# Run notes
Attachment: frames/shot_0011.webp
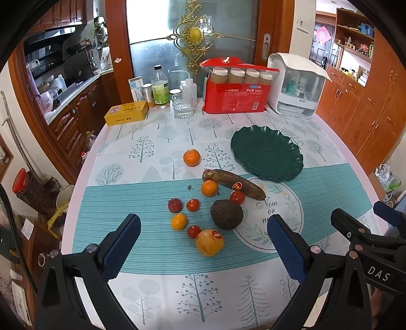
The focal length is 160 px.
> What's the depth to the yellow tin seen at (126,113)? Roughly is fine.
Approx. 552 millimetres
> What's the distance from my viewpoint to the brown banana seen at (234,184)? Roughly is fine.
Approx. 357 millimetres
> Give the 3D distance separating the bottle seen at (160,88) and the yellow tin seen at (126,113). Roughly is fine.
Approx. 177 millimetres
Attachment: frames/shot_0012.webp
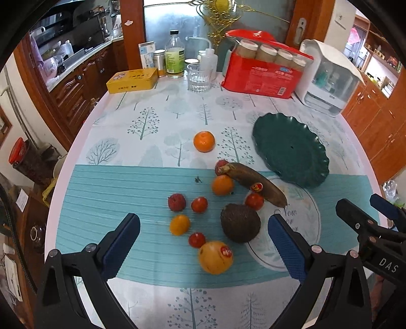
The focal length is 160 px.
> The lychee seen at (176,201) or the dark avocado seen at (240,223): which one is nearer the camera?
The dark avocado
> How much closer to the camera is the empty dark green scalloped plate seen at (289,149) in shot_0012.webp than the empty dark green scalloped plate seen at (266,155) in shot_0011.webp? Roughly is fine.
93 millimetres
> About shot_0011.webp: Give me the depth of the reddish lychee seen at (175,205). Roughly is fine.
Approx. 326 millimetres
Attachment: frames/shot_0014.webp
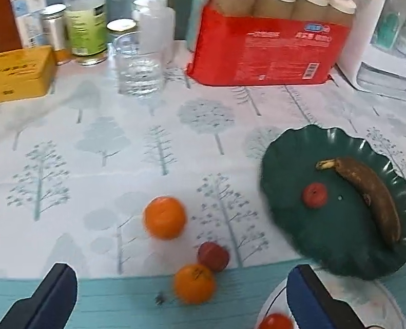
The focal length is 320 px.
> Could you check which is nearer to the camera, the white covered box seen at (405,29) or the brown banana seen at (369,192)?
The brown banana
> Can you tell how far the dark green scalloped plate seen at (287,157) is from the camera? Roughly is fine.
Approx. 420 millimetres
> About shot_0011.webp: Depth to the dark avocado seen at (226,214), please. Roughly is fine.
Approx. 289 millimetres
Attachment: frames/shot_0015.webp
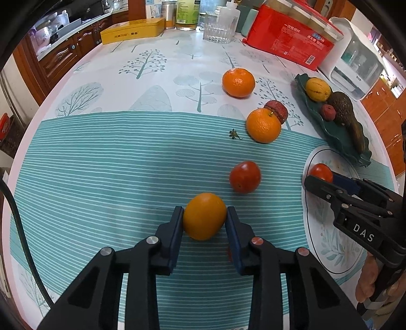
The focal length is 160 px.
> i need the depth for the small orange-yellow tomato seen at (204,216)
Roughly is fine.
Approx. 100 millimetres
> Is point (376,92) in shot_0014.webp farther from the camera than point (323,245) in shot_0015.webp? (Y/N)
Y
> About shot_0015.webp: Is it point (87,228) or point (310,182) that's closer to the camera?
Point (87,228)
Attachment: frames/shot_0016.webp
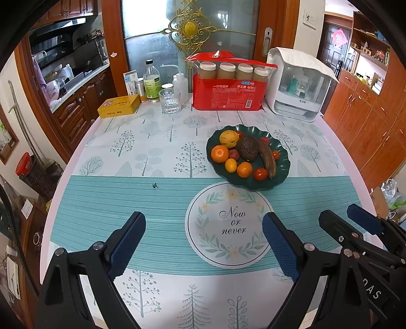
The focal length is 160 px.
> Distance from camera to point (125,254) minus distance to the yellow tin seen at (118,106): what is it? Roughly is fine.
Approx. -470 millimetres
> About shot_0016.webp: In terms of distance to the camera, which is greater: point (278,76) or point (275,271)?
Point (278,76)
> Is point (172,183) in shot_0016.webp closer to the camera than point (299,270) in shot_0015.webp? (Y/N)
N
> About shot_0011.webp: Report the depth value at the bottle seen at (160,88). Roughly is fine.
Approx. 570 millimetres
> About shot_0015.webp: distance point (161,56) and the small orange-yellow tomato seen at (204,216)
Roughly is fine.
Approx. 299 millimetres
